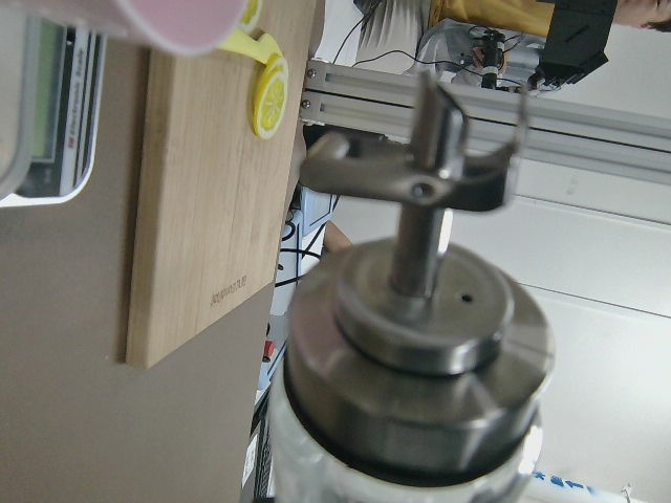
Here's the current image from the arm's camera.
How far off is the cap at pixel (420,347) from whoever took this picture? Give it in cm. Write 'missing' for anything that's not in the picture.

14.9 cm.

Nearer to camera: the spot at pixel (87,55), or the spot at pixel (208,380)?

The spot at pixel (87,55).

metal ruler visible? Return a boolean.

False

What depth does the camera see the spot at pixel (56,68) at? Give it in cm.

18.9 cm.

